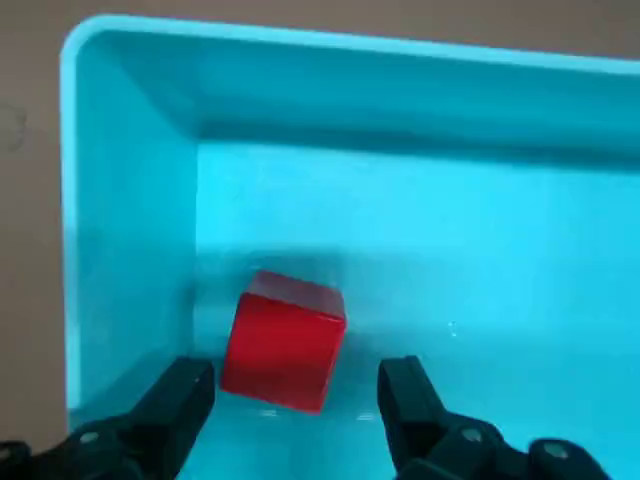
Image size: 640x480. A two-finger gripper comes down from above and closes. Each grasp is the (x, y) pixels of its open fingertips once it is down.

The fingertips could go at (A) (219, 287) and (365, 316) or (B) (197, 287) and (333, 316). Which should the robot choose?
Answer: A

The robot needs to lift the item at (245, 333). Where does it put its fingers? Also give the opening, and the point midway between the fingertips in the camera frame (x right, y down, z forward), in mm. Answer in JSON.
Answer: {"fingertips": [[218, 314], [352, 347]], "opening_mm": 72, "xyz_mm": [-19, 46, 204]}

